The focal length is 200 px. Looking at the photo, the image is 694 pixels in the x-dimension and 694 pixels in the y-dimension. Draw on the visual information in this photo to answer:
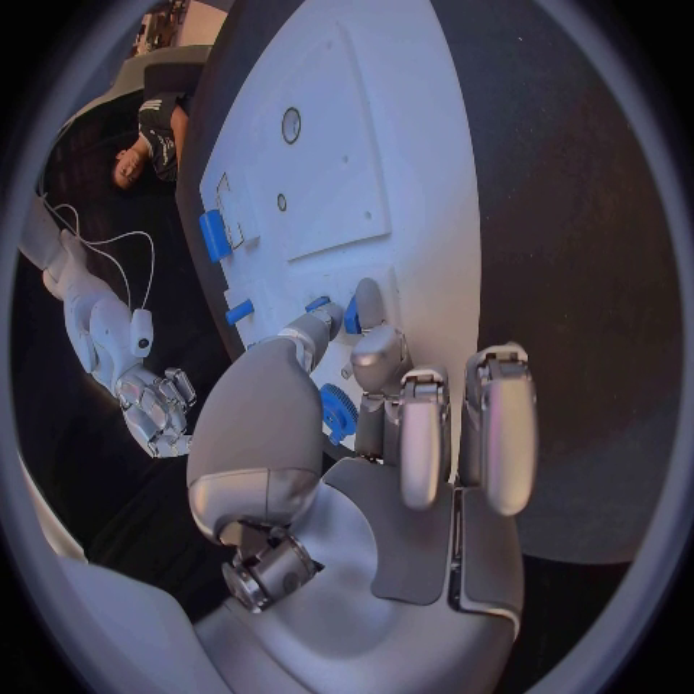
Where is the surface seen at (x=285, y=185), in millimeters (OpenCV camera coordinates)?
(-51, -104, 132)

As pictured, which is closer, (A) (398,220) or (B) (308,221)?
(A) (398,220)

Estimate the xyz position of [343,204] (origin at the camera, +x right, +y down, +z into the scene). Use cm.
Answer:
(-0.4, -7.3, 11.3)

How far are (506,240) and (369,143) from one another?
0.277 ft

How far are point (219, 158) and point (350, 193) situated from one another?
0.218 meters

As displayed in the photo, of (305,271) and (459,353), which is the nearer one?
(459,353)

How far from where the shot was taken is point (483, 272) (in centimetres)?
8.8

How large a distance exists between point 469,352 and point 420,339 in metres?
0.034

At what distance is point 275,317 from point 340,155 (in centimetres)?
16.9

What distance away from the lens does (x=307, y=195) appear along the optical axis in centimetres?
12.5

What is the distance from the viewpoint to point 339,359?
0.629 feet

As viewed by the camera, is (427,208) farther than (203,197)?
No

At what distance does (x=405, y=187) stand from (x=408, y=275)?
0.139ft

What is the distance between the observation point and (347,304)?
0.144 meters

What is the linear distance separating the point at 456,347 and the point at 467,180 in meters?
0.080

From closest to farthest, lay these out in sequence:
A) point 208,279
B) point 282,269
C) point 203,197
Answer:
point 282,269, point 203,197, point 208,279

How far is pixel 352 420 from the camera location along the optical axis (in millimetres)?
213

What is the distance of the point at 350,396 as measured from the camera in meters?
0.214

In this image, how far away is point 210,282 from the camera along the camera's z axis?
0.398 metres

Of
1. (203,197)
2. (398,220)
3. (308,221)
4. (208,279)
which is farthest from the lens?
(208,279)

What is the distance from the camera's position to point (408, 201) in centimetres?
9.5

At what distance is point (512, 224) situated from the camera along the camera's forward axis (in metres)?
0.069

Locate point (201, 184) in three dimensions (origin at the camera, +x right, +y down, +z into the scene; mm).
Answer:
(-253, -224, 234)
